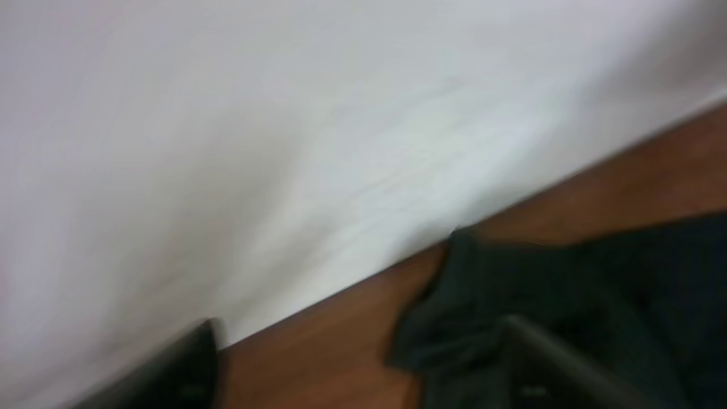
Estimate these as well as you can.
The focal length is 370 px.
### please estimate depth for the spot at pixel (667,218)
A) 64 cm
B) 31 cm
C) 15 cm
B

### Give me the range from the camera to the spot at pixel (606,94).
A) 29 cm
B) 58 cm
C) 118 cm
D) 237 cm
A

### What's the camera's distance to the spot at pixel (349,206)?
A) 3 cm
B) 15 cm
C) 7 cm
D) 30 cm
D

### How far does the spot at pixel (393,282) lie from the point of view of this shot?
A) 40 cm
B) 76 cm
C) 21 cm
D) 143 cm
A

